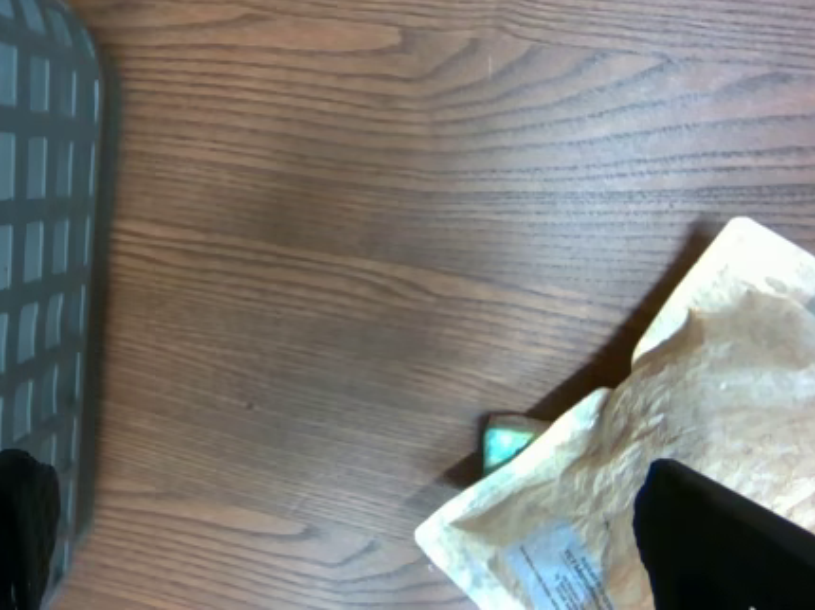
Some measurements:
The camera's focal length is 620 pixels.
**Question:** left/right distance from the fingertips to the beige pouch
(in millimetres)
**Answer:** 166 mm to the right

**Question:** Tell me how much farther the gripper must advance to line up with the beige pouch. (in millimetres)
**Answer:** about 122 mm

